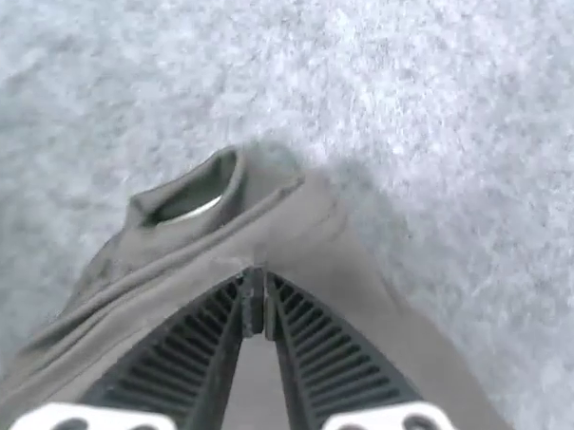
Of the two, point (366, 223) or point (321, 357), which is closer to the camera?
point (321, 357)

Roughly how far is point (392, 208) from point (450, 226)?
0.088ft

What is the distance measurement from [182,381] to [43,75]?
0.130 metres

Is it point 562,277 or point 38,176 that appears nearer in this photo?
point 38,176

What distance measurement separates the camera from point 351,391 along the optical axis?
0.085 m

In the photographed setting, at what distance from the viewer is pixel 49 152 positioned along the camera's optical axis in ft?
0.536

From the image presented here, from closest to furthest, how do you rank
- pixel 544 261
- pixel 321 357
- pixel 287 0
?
pixel 321 357, pixel 287 0, pixel 544 261

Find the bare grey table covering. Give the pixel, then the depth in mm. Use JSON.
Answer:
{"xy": [408, 79], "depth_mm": 169}

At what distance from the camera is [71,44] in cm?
15.7

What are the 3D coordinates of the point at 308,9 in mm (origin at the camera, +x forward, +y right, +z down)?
(162, 8, -78)

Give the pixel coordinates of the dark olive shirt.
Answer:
(313, 231)

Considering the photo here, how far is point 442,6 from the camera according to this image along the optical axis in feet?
0.542

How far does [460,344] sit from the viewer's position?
0.629ft

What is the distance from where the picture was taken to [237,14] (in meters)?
0.160

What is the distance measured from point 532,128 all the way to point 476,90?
3.0 cm

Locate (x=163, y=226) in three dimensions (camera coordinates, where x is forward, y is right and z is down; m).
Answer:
(0.159, -0.045, 0.004)

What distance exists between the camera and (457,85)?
17.1 cm

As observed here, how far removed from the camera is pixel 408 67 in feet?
0.552

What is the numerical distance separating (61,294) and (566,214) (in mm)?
215
